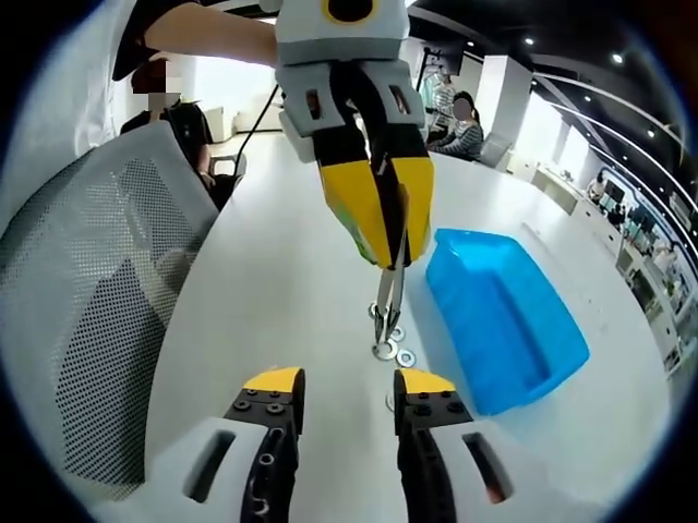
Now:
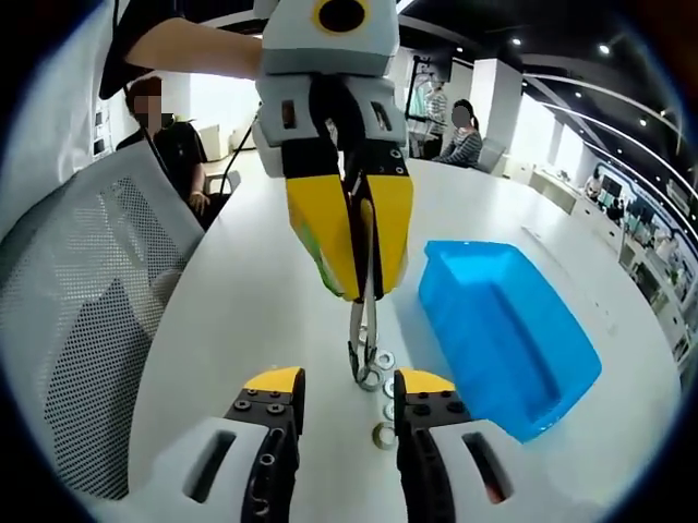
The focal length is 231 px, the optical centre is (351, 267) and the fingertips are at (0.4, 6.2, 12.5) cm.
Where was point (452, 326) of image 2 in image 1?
[456, 306]
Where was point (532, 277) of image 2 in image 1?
[530, 268]
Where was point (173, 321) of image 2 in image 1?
[188, 308]
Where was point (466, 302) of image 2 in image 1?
[469, 286]
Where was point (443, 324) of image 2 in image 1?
[448, 304]
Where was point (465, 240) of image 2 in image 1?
[469, 230]
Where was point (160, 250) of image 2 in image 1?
[175, 229]
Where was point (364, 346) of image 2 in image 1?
[388, 312]
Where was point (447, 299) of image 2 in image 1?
[452, 282]
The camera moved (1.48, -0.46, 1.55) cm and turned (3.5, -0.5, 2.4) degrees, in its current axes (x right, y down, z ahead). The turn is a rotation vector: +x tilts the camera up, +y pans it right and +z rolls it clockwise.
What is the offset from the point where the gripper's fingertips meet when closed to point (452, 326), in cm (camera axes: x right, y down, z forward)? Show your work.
Same point in image 1: (456, 306)
Lens distortion: too large to triangulate
Depth by eye ≈ 15.4 cm
Right of the camera ≈ 7.4 cm
Down from the camera ≈ 4.4 cm
From the fingertips = (right, down, depth) − fingertips = (7.4, 4.4, 15.4) − (0.4, 6.2, 12.5) = (7.0, -1.8, 2.9) cm
Between the fingers? no
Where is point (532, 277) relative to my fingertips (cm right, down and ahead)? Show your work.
Same point in image 1: (530, 268)
Lens distortion: too large to triangulate
Depth by eye ≈ 18.0 cm
Right of the camera ≈ 18.4 cm
Down from the camera ≈ 1.0 cm
From the fingertips = (right, down, depth) − fingertips = (18.4, 1.0, 18.0) − (0.4, 6.2, 12.5) = (18.0, -5.2, 5.5) cm
Between the fingers? no
